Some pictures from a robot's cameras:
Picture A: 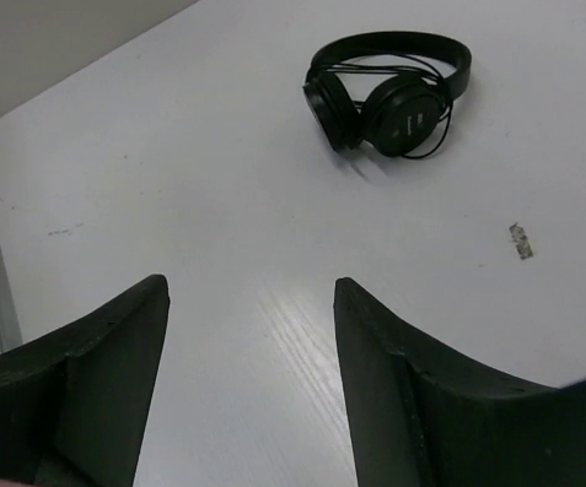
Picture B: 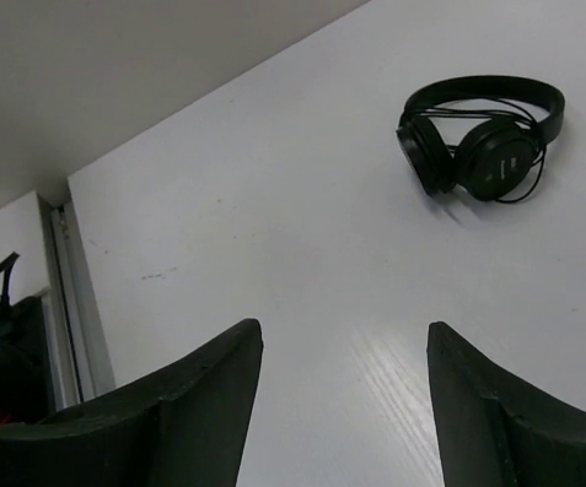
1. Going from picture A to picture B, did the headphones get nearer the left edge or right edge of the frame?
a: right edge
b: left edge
a
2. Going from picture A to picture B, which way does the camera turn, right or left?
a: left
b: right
a
